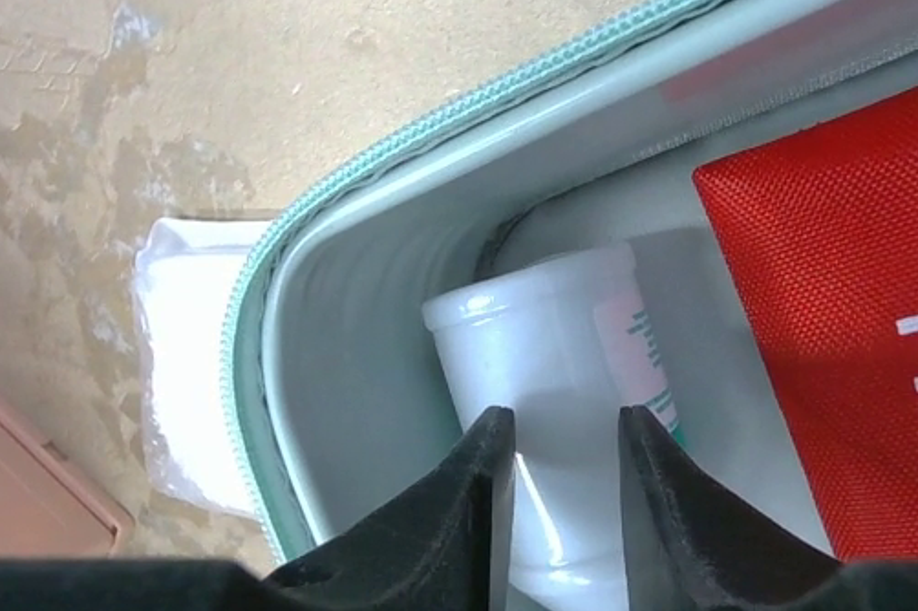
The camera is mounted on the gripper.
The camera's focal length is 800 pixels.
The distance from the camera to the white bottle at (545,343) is 6 inches.
